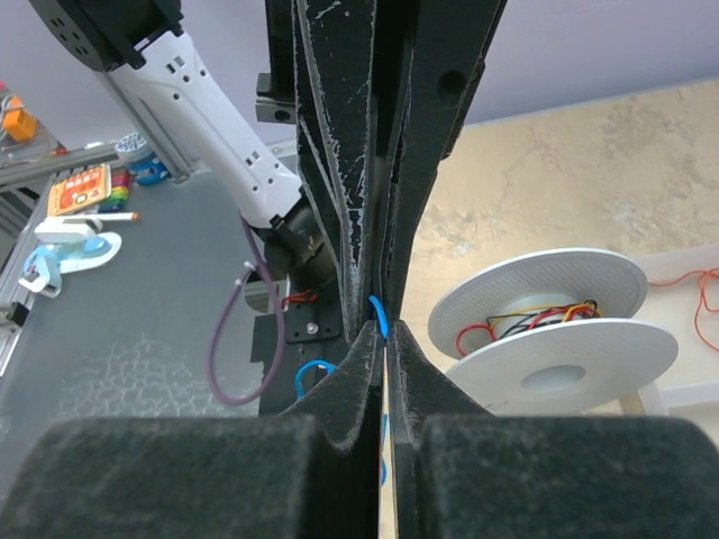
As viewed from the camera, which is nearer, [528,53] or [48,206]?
[528,53]

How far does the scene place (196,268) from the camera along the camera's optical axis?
72.5cm

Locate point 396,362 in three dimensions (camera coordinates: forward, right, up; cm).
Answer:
(10.5, 0.8, -2.0)

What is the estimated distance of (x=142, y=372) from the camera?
647 millimetres

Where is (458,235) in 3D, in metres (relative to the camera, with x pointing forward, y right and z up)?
(0.644, 0.133, 0.045)

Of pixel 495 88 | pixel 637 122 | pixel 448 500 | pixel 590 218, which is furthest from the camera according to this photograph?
pixel 495 88

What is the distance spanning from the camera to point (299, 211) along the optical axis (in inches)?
21.02

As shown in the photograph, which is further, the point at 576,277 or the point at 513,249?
the point at 513,249

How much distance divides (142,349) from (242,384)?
17.0cm

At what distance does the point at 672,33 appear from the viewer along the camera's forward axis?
2.236ft

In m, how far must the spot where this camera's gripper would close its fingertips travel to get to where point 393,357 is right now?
0.040

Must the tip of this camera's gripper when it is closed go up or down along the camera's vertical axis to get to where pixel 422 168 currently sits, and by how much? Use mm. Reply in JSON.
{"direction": "up", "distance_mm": 47}

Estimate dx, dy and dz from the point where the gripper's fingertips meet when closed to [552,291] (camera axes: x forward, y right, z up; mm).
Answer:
(252, 154, -1)

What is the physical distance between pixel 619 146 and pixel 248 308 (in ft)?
1.822

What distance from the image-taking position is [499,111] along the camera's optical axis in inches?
31.30

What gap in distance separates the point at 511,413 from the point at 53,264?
724mm

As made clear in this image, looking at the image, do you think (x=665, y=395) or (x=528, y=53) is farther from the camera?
(x=528, y=53)

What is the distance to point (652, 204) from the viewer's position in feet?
1.935

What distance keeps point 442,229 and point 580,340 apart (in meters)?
0.336

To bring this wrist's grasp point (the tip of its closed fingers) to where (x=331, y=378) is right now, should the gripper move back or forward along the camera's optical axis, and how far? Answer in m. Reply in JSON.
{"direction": "back", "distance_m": 0.052}

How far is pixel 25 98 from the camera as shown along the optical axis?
93.8 cm

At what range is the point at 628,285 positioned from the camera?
1.301 ft

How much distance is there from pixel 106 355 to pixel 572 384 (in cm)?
59.3

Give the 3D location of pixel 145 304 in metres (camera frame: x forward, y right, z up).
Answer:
(0.713, -0.304, -0.051)

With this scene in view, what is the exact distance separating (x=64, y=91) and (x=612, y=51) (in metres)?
0.928

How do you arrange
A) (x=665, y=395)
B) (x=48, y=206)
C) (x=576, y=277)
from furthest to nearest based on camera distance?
(x=48, y=206), (x=665, y=395), (x=576, y=277)

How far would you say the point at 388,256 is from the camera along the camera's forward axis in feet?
0.483
